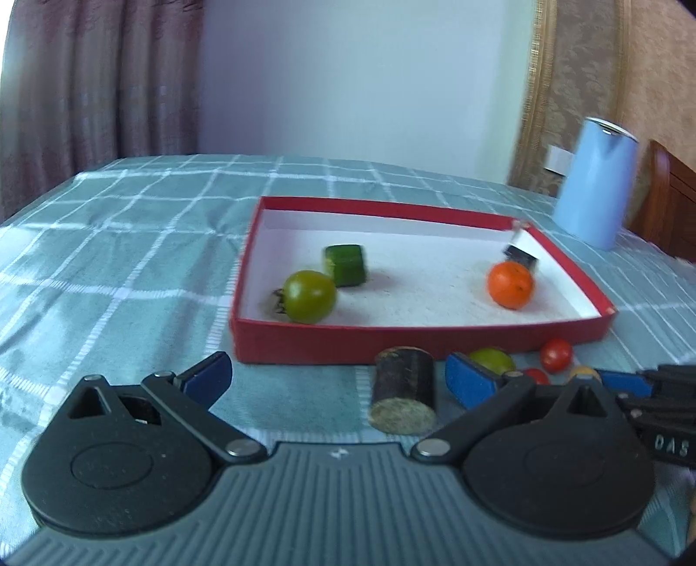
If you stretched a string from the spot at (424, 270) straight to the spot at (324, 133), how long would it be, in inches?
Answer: 38.7 inches
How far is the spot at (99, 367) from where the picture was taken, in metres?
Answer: 0.150 metres
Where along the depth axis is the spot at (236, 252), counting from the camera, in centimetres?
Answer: 28.2 centimetres
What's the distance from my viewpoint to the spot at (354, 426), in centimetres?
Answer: 15.3 centimetres
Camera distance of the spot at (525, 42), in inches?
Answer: 30.2 inches
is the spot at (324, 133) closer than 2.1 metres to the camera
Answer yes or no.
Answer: Yes
